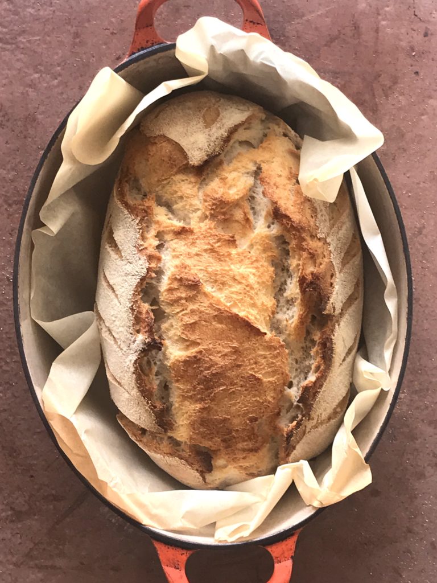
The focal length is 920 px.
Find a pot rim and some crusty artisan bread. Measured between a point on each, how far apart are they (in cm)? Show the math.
Pot rim: pixel (26, 371), depth ~ 57.1 cm
Crusty artisan bread: pixel (226, 295), depth ~ 55.5 cm
Gap in the image plane ~ 13.2 cm
Depth gap = 57.1 - 55.5 = 1.6 cm
Straight-line distance = sqrt(gap in the image plane**2 + depth gap**2) = sqrt(13.2**2 + 1.6**2) = 13.3 cm
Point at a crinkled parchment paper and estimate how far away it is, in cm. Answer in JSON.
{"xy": [79, 266], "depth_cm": 61.8}
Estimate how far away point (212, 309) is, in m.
0.552
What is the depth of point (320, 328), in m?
0.573
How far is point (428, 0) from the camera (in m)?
0.639
